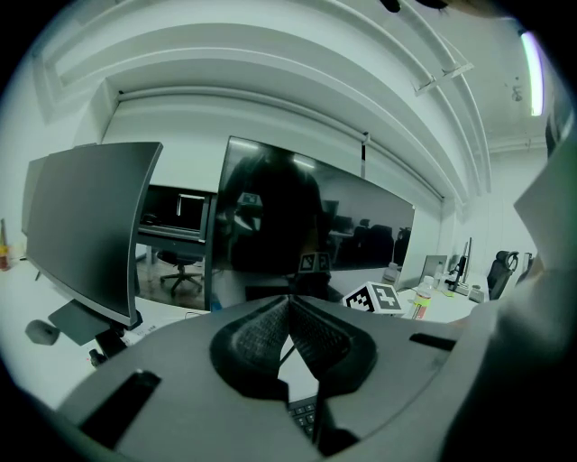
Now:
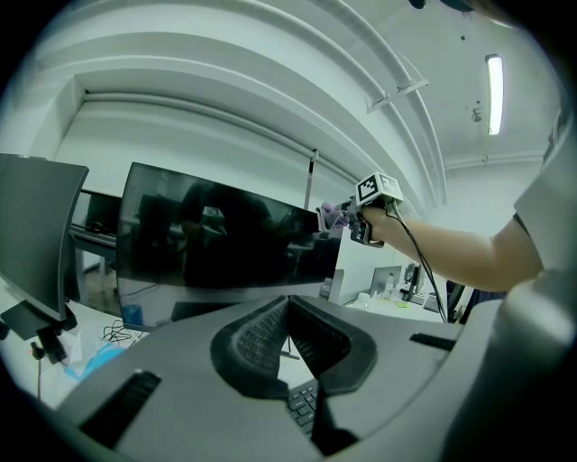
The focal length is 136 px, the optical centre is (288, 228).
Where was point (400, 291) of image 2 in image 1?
[445, 281]
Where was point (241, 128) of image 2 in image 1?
[293, 114]
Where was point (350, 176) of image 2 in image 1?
[400, 161]
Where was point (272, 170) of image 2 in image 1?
[328, 155]
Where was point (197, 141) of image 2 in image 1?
[252, 128]
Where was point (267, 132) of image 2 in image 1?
[319, 116]
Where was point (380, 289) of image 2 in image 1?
[430, 277]
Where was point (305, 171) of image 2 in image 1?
[358, 156]
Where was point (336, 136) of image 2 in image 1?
[388, 120]
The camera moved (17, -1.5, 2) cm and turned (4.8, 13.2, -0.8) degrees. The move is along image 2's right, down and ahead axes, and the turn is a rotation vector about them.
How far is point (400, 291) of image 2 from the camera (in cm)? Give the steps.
Match in image 1: (445, 281)
Lens distortion: too large to triangulate
Depth by eye ≈ 118.1 cm
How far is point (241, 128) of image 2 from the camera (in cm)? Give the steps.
Match in image 1: (293, 114)
Lens distortion: too large to triangulate
Depth by eye ≈ 71.3 cm
